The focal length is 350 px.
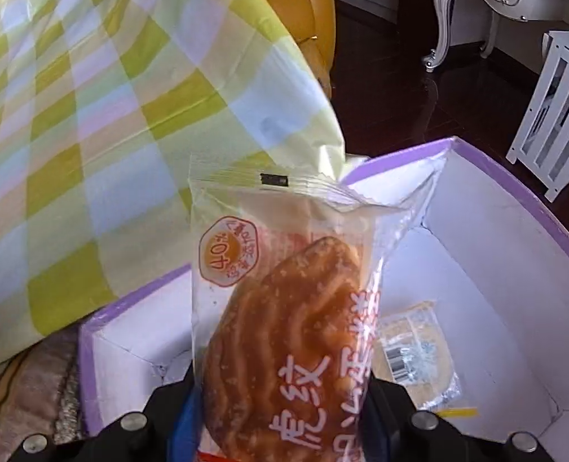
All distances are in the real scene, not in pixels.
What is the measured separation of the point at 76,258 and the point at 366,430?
177mm

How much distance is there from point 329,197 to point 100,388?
0.17 metres

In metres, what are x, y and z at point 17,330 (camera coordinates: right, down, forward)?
(-0.158, 0.054, 0.155)

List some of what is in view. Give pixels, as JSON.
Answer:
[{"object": "clear-wrapped brown cake", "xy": [294, 367]}]

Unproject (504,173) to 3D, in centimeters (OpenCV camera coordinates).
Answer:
(15.9, -4.6, 21.5)

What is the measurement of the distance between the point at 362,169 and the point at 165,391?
0.18 m

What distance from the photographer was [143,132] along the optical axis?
23.0cm

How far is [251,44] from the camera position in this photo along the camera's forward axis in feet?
0.70

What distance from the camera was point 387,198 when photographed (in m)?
0.26

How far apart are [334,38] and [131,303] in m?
1.09

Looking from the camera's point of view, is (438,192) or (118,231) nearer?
(118,231)

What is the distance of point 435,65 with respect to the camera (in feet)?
4.12

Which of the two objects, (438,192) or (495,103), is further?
(495,103)

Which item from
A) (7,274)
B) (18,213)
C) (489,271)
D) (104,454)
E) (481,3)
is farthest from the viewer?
(481,3)

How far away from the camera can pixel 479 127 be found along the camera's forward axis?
1.11 metres

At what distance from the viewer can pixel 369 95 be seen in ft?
4.06

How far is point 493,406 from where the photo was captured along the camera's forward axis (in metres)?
0.22

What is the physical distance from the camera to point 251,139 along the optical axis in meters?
0.21
